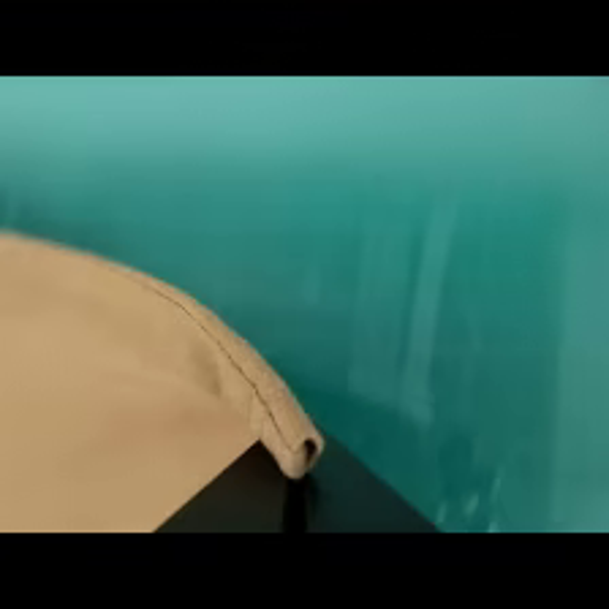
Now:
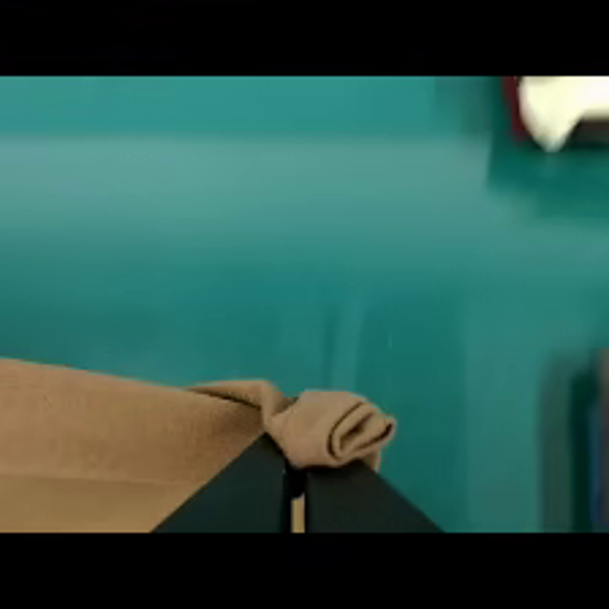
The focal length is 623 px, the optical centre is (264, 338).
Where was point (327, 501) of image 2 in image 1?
on the gripper
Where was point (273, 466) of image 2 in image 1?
on the gripper
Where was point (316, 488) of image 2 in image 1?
on the gripper
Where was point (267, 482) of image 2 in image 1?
on the gripper
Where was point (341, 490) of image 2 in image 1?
on the gripper
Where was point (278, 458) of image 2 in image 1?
on the gripper
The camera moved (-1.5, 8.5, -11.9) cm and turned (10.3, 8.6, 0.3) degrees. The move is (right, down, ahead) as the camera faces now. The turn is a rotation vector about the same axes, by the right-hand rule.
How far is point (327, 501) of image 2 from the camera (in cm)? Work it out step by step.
Same point in image 1: it moves with the camera, so can't triangulate
Depth ≈ 11.7 cm
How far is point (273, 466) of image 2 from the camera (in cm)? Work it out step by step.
Same point in image 1: it moves with the camera, so can't triangulate
Depth ≈ 13.4 cm
